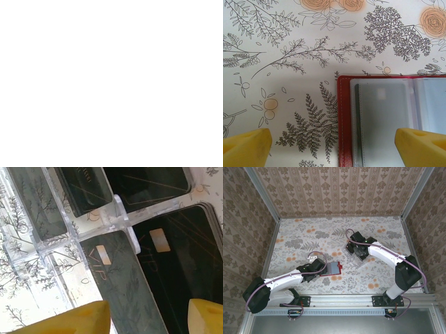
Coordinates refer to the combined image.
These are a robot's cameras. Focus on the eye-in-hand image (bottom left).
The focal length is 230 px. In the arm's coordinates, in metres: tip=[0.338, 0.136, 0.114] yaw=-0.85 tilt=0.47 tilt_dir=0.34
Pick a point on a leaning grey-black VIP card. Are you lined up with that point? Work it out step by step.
Leaning grey-black VIP card: at (127, 299)
Where the gripper would land: (143, 298)
Offset right in the image ≈ -0.007 m
Offset up in the image ≈ -0.005 m
Image right, in the arm's axes = (cos(yaw), sin(yaw)) = (cos(-0.85), sin(-0.85)) = (0.660, -0.751)
Image up, in the arm's axes = (-sin(yaw), cos(yaw)) = (0.751, 0.660)
Move = offset right · image right + offset up · image up = -0.007 · (0.660, -0.751) + (-0.005) · (0.751, 0.660) = (-0.008, 0.002) m
New position = tip + move = (0.338, 0.136) + (-0.008, 0.002) = (0.330, 0.138) m
Distance to move = √((-0.008)² + 0.002²) = 0.008 m
Lined up (within 0.02 m)? 0.008 < 0.02, so yes
